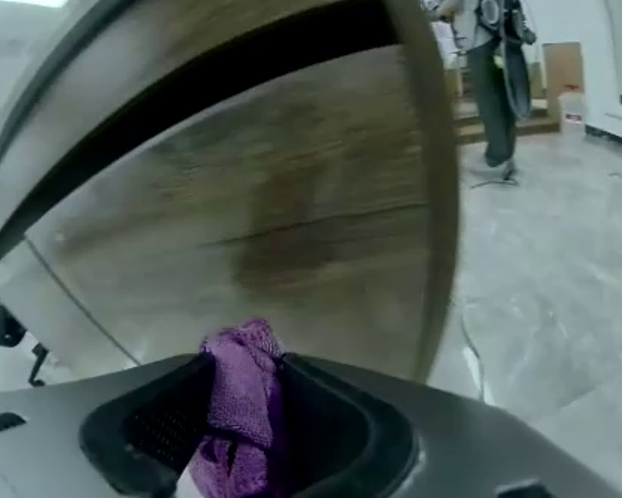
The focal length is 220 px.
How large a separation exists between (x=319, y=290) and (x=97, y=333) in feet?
0.997

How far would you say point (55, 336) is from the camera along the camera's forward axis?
0.232 m

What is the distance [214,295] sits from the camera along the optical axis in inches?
6.14

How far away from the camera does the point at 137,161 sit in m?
0.098

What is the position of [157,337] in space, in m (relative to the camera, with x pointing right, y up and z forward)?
(-0.159, -0.099, 0.194)

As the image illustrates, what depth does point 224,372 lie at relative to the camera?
91mm

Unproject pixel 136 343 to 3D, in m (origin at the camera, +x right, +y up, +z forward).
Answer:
(-0.204, -0.120, 0.207)

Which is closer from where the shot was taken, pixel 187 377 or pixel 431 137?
pixel 187 377

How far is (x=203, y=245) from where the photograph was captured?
0.429ft

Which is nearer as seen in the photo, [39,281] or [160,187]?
[160,187]

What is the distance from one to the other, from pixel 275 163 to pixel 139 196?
0.288 feet

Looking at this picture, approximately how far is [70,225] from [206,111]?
0.157 metres

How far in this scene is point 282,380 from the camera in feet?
0.330

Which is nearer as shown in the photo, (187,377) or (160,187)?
(187,377)

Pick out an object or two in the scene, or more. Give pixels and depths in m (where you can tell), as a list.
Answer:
- cabinet doors (276, 194): 0.114 m
- cloth (242, 451)

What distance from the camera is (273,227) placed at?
12.5 centimetres

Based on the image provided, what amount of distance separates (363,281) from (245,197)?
0.293ft

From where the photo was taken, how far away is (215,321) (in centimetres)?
17.3
